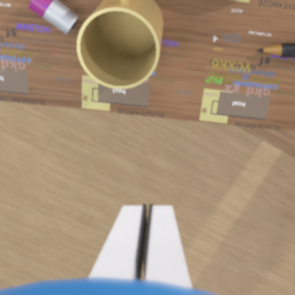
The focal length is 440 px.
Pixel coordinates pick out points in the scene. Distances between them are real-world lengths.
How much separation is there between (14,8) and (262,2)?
0.935ft

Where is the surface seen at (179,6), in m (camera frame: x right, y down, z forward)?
(0.036, -0.162, 0.505)

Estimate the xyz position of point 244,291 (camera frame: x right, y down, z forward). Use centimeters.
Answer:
(33.9, 50.2, 153.0)

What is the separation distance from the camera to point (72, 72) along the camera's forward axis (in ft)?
1.808

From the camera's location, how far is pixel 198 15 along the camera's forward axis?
0.508m

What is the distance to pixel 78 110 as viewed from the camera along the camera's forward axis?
1.248 metres

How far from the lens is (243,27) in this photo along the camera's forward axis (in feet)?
1.677

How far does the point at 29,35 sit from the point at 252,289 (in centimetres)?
127.8

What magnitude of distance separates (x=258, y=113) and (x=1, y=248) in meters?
1.194

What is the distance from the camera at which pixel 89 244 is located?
1472 mm

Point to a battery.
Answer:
[55,14]

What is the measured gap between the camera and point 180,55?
0.532 meters

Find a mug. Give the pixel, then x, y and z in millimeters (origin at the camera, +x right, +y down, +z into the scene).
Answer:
(121,42), at (-30, -124, 526)

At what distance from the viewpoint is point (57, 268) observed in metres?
1.529

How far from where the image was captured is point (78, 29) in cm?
52.5
